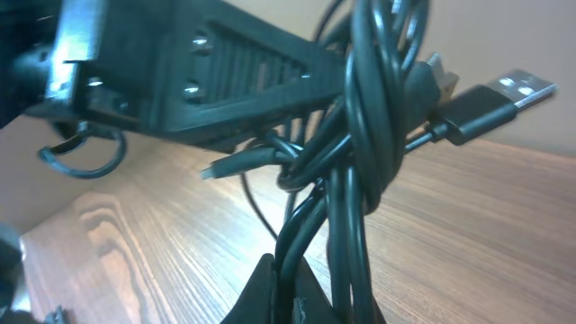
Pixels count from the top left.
Input: Say which is more distant from the camera: the spot at pixel column 450, row 286 or the spot at pixel column 404, row 216.
Output: spot at pixel column 404, row 216
Input: Verify: the spot at pixel column 508, row 225 has smaller depth from the camera than the spot at pixel column 477, row 157. Return a boolean.
Output: true
Input: Depth to the spot at pixel column 120, row 76, please. Give it in centimetres. No need to be exact.
Output: 11
Input: what is distance of the spot at pixel column 554, row 113 to the camera
Give it in centimetres. No need to be exact.
Output: 47
Input: how far away is the spot at pixel column 477, row 157 from the spot at pixel column 120, row 76
Give it in centimetres. No need to be exact.
Output: 60
Input: Quick one: depth of the spot at pixel column 47, row 223? Give it in centimetres. No need to be exact.
Output: 80
